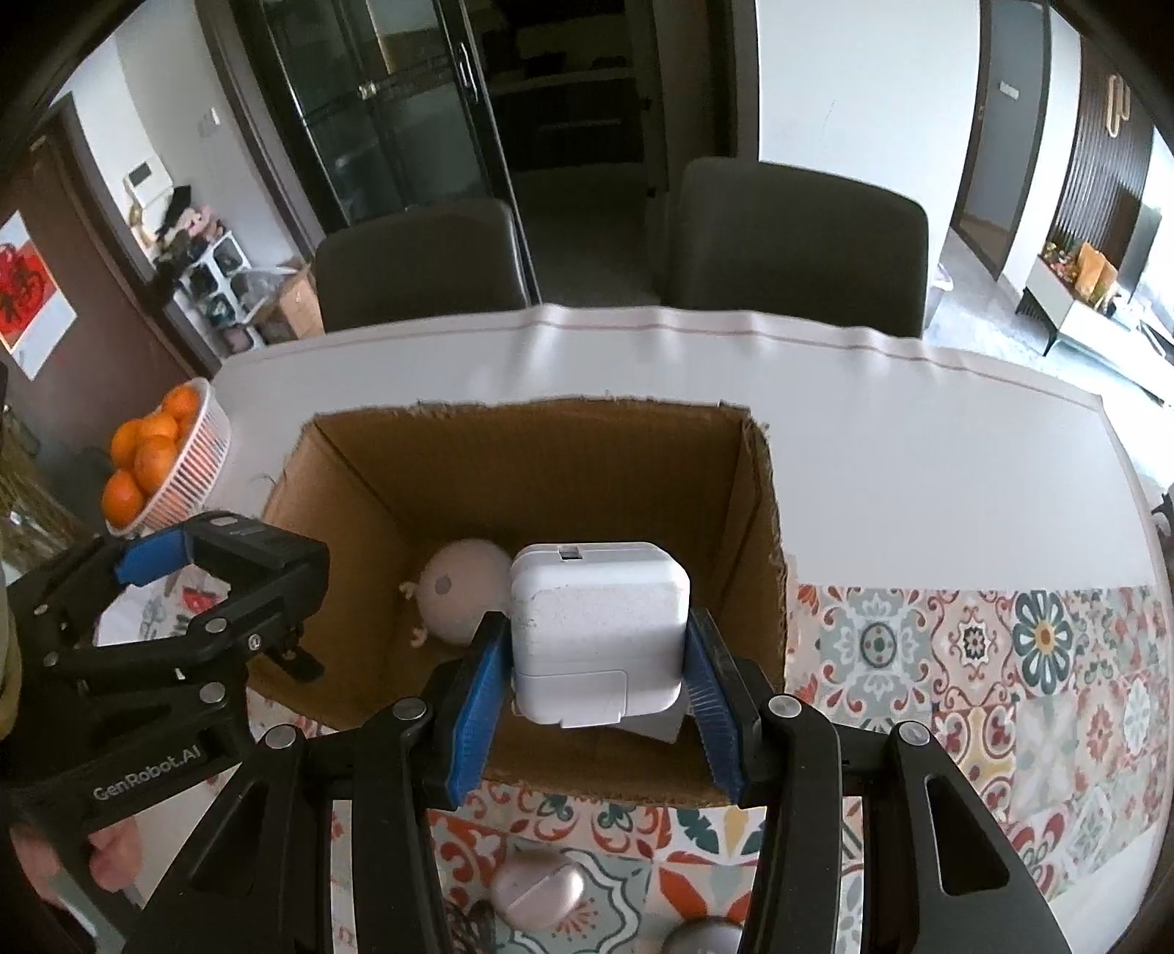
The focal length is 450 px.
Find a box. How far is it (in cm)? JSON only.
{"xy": [385, 485], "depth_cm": 25.6}
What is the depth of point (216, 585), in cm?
31.1
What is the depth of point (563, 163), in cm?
244.6
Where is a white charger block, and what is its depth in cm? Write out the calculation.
Location: (601, 614)
Edges: (512, 636), (683, 633)
Size in pixels = √((683 - 512)² + (636 - 633)²) = 171 px
Real size ≈ 4.1 cm
Distance = focal length · real size / size in pixels = 450 · 4.1 / 171 = 10.8 cm
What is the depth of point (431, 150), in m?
1.024
